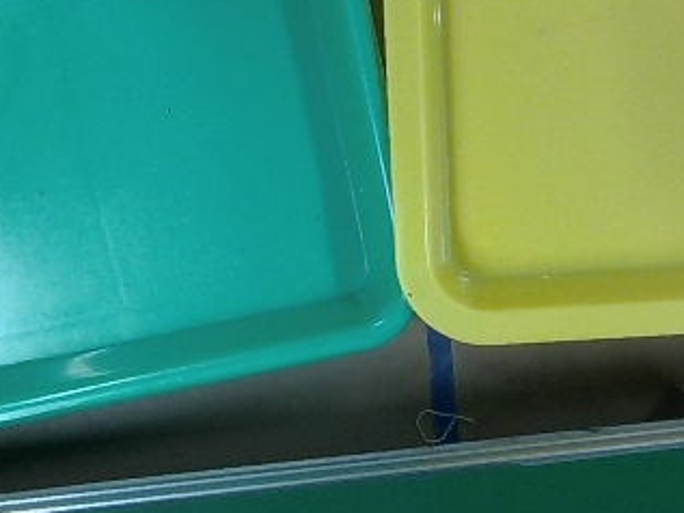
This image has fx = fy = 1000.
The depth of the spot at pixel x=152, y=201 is 41.8 centimeters.
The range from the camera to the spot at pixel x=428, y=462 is 36.9 centimeters.
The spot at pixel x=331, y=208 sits 41.9 centimeters from the camera.
